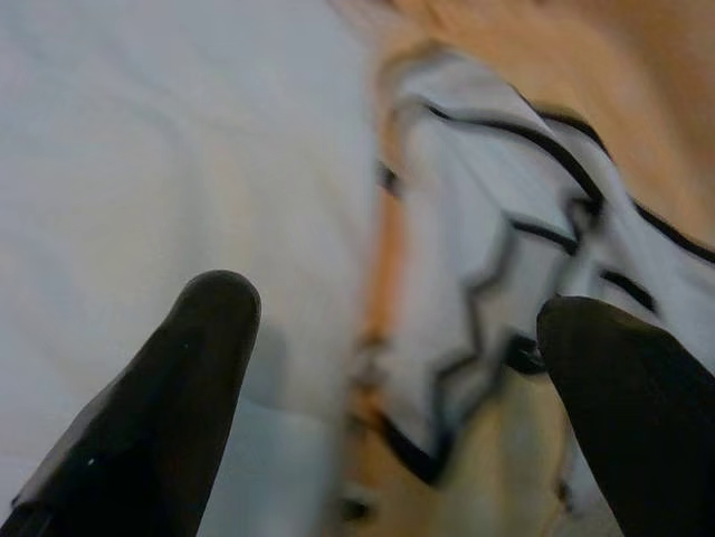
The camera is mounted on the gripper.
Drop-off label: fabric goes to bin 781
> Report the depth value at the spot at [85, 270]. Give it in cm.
13.6
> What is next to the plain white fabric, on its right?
Orange fabric with a white and black pattern
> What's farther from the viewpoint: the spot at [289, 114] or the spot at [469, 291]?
spot at [289, 114]
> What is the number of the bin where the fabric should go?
Bin 781
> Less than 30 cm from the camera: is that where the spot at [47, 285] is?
yes
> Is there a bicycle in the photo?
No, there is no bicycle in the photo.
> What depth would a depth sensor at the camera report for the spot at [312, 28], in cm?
20.6
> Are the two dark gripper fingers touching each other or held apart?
The two dark gripper fingers are held apart.
